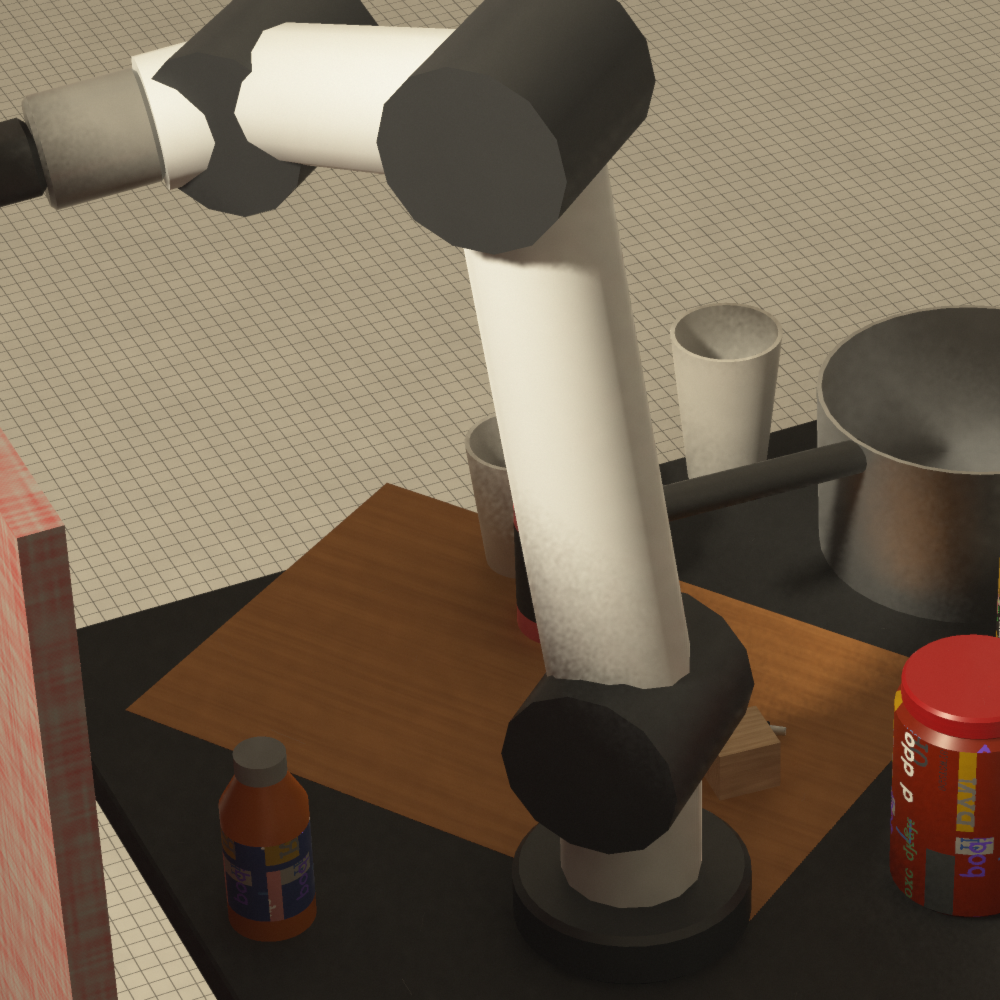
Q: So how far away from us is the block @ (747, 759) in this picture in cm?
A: 236
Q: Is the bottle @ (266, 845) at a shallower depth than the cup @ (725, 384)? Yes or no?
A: Yes
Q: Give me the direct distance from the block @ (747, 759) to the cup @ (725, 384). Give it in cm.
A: 32
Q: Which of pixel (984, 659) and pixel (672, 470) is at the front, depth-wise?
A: pixel (984, 659)
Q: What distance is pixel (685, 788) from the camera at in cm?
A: 216
